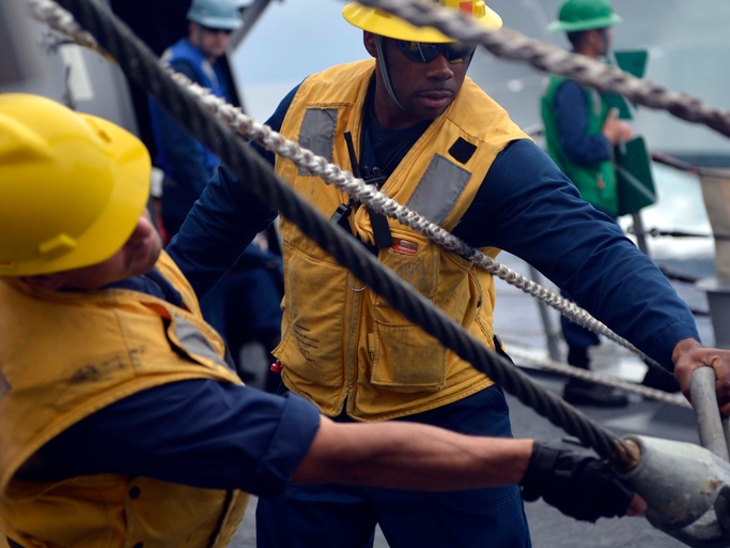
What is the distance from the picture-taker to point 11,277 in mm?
1690

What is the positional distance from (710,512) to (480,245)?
0.84 m

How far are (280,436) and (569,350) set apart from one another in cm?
441

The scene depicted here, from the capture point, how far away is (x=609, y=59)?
5.65 meters

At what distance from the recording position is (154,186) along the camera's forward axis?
5.57m

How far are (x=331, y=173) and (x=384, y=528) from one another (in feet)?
2.45

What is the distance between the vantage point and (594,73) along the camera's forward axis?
137 cm

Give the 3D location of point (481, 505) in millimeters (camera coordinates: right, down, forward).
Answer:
(239, 474, 2302)

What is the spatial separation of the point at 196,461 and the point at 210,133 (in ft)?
1.55

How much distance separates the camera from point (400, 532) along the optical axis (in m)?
2.34

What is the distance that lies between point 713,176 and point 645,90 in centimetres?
386

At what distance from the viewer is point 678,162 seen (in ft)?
19.6

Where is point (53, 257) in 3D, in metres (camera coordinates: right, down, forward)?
(-0.43, -0.02, 1.57)

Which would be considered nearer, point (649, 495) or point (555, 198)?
point (649, 495)

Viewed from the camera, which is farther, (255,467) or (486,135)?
(486,135)

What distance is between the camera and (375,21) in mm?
2376

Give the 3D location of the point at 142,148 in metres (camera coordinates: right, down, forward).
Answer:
(-0.34, -0.19, 1.72)

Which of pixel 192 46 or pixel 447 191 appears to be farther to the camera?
pixel 192 46

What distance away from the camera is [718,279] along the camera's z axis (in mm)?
5098

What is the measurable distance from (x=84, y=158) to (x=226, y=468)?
48 centimetres

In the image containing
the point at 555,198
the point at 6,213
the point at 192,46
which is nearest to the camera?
the point at 6,213

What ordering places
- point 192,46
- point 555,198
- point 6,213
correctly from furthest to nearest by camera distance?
1. point 192,46
2. point 555,198
3. point 6,213

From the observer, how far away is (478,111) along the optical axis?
2.40m
